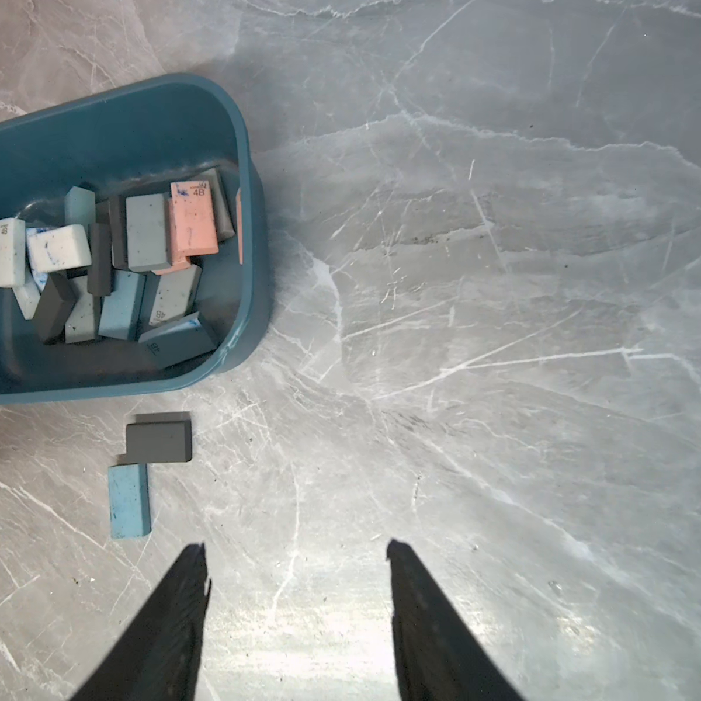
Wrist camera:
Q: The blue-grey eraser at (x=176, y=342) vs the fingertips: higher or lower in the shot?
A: higher
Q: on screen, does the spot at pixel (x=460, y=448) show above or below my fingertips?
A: above
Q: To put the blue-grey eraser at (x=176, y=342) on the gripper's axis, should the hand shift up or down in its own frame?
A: down
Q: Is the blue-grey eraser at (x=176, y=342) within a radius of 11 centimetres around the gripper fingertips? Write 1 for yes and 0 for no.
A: 0
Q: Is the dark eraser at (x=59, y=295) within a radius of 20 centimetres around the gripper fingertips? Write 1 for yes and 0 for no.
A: 0
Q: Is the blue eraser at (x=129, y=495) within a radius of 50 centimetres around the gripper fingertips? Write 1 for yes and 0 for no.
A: 1
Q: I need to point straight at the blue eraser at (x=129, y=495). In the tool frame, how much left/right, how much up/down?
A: 11.4 centimetres left; 11.3 centimetres down
